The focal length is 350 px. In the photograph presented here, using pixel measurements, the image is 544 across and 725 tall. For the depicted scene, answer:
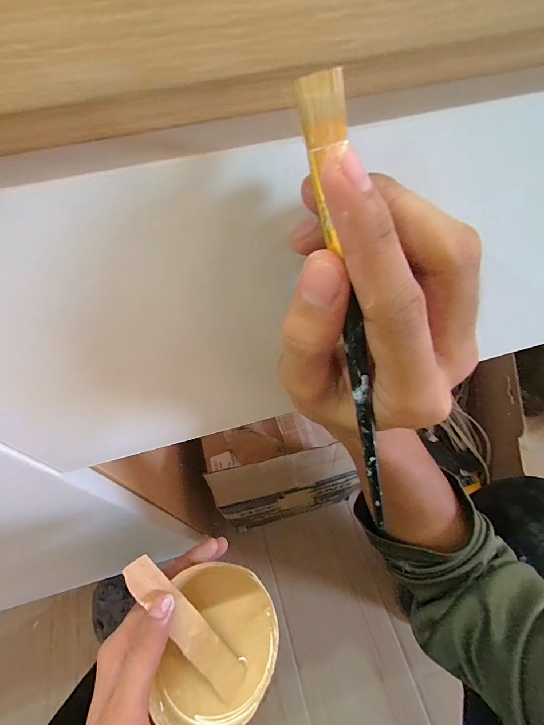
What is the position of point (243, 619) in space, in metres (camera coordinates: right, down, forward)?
(-0.020, 0.182, 0.245)

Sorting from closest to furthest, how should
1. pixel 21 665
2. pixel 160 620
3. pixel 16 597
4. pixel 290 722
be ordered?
pixel 160 620 < pixel 290 722 < pixel 21 665 < pixel 16 597

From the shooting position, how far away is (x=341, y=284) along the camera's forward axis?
0.101 meters

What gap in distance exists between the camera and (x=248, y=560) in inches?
28.51

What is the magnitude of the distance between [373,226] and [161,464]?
498 mm

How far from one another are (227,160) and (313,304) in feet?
0.167

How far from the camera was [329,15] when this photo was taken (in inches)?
3.11

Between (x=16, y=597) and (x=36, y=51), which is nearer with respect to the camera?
(x=36, y=51)

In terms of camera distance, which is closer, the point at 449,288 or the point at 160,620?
the point at 449,288

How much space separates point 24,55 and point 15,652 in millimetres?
975

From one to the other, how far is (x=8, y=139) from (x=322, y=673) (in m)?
0.845

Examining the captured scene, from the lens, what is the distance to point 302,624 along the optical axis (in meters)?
0.671

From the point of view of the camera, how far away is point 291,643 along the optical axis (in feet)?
2.146

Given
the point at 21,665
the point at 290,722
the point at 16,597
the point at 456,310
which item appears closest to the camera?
the point at 456,310

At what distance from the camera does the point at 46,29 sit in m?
0.068

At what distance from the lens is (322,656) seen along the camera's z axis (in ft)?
2.116

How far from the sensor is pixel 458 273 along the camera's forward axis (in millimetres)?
101

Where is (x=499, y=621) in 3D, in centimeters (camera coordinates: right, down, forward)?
(15.7, 17.9, 23.8)

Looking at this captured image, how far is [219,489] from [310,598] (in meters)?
0.344

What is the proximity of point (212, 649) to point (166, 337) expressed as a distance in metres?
0.203

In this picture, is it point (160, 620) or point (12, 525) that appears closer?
point (160, 620)

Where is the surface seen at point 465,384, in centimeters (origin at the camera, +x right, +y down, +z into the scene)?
(46.8, 5.3, 83.3)

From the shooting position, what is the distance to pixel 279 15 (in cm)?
7.7
